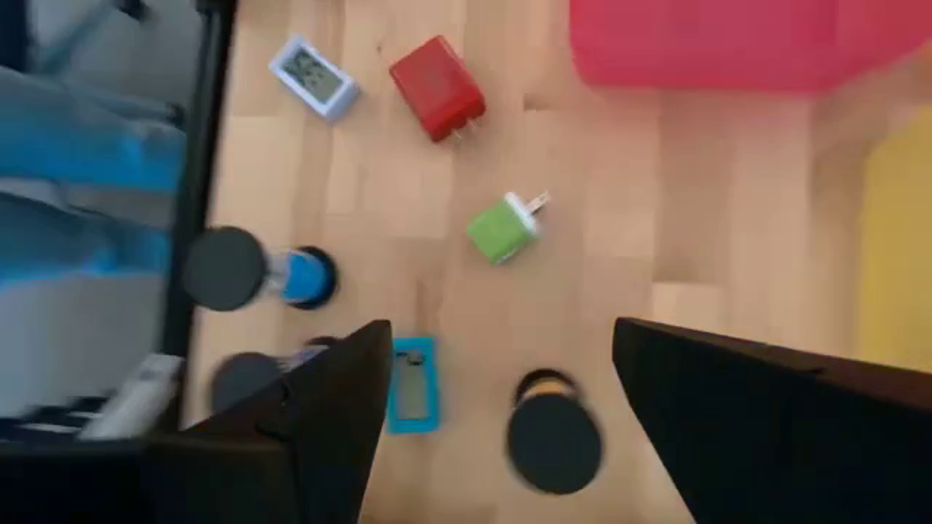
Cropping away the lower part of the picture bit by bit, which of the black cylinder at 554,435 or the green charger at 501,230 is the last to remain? the green charger
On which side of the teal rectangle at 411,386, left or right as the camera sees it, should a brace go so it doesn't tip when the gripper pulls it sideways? right
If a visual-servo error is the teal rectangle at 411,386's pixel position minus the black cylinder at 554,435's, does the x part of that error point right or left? left
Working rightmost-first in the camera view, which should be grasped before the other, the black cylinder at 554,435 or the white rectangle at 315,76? the black cylinder
